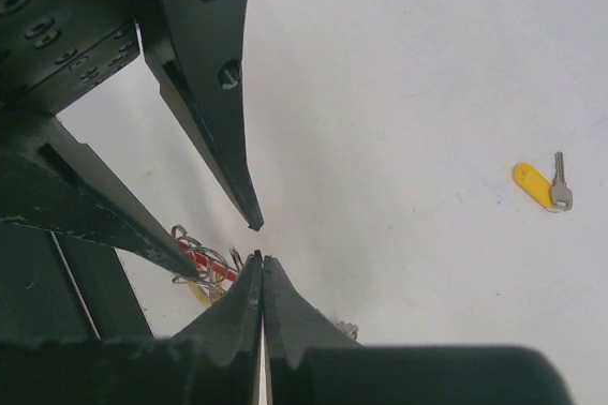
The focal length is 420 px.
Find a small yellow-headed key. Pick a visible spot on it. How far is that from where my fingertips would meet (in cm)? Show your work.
Where the fingertips would meet: at (262, 267), depth: about 14.9 cm
Small yellow-headed key: at (533, 182), depth: about 36.1 cm
Forward = object depth - fingertip depth = 36.1 - 14.9 = 21.2 cm
Right of the fingertips: about 23.4 cm
Down from the fingertips: about -4.8 cm
Total distance = sqrt(forward^2 + right^2 + down^2) = sqrt(21.2^2 + 23.4^2 + (-4.8)^2) = 31.9 cm
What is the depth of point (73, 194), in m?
0.106
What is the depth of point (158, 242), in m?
0.143
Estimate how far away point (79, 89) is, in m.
0.139
